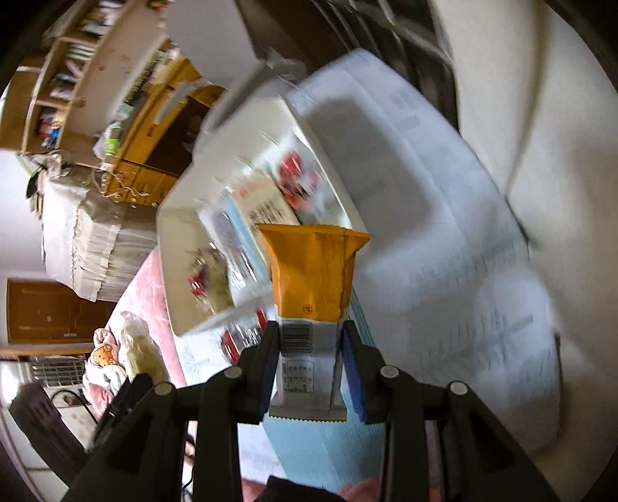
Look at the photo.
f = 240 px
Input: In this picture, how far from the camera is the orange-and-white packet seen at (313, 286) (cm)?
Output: About 10.5 cm
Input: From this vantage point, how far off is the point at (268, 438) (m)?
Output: About 0.307 m
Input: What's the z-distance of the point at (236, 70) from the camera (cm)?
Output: About 57.2 cm
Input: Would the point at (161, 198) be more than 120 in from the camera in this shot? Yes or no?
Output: No
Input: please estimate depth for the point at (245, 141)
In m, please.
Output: About 0.298 m
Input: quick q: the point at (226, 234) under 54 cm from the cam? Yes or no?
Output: Yes
